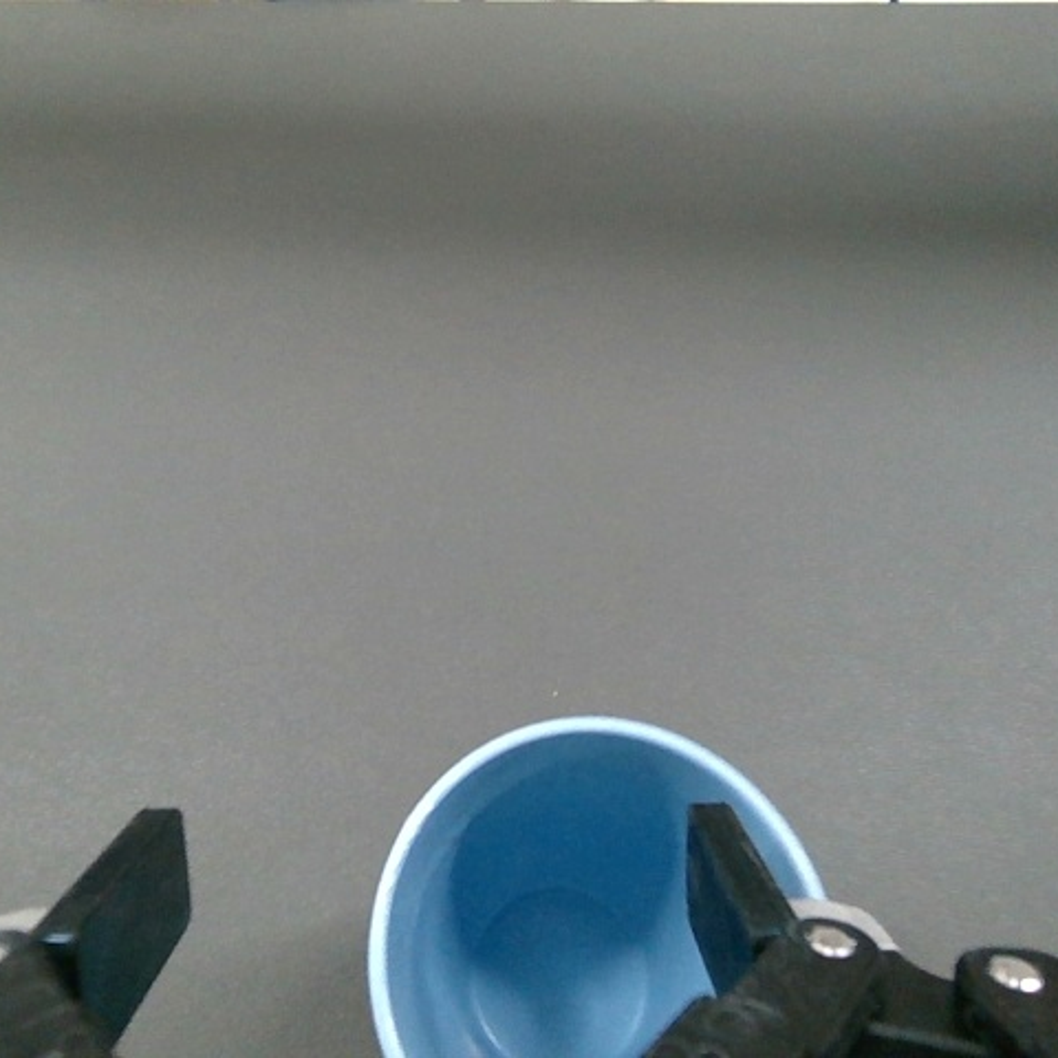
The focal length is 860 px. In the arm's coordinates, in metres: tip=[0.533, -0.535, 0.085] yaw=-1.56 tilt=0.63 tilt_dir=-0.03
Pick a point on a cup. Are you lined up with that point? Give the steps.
Cup: at (527, 924)
Spot straight below the gripper: (442, 872)
Offset right in the image ≈ 0.020 m
Offset up in the image ≈ -0.003 m
Image right, in the arm's axes = (cos(yaw), sin(yaw)) = (cos(-1.56), sin(-1.56)) = (0.011, -1.000)
Image up, in the arm's axes = (-sin(yaw), cos(yaw)) = (1.000, 0.011)
Move = offset right × image right + offset up × image up = 0.020 × (0.011, -1.000) + (-0.003) × (1.000, 0.011) = (-0.003, -0.020) m
Target = tip + move = (0.533, -0.535) + (-0.003, -0.020) = (0.530, -0.555) m
Length of the move = √((-0.003)² + (-0.020)²) = 0.02022 m
Lined up (within 0.02 m)? 0.02022 ≥ 0.02, so no
